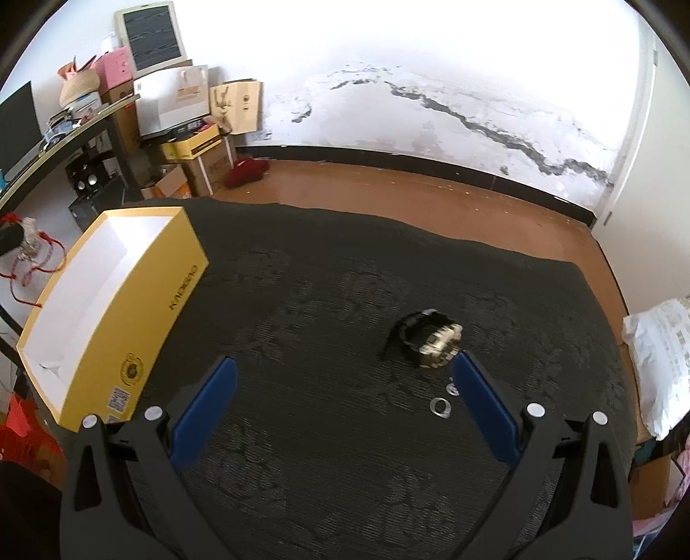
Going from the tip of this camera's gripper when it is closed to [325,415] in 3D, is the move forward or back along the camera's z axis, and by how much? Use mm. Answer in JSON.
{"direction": "forward", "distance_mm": 107}

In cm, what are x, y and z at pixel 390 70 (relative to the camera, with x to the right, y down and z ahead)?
(22.4, -108.9, 101.4)

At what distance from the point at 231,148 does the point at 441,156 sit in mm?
1233

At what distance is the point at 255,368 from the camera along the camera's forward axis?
0.268 meters

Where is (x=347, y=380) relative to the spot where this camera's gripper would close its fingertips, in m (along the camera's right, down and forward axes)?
(0.000, 0.064, 0.132)

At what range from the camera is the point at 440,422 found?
0.747 ft

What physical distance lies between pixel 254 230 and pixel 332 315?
0.701 ft

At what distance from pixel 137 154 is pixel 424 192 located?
162.4 cm

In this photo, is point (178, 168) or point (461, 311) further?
point (178, 168)

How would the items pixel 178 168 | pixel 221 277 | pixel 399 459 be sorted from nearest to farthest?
pixel 399 459, pixel 221 277, pixel 178 168

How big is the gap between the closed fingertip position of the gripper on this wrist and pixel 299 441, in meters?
0.155

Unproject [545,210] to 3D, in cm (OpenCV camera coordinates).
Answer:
(124.4, -45.3, 126.4)

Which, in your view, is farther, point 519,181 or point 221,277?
point 519,181

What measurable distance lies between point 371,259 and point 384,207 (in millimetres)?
924

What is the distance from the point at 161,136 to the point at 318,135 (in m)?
0.905

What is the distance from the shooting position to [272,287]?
34.1 centimetres

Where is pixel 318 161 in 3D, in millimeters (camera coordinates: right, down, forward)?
(-175, -763, 1540)

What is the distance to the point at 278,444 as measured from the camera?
21.6 centimetres

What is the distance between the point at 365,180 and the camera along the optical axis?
1.377m

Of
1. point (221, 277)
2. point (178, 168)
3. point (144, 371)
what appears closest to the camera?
point (144, 371)

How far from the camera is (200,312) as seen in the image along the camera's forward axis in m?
0.314

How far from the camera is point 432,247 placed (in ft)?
1.266

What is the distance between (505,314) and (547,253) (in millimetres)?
1075

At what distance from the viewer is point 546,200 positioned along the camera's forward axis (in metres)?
1.230

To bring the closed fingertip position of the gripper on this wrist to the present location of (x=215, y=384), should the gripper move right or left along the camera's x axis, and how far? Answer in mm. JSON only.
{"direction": "left", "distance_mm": 52}

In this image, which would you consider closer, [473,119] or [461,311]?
[461,311]

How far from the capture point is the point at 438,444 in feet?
0.697
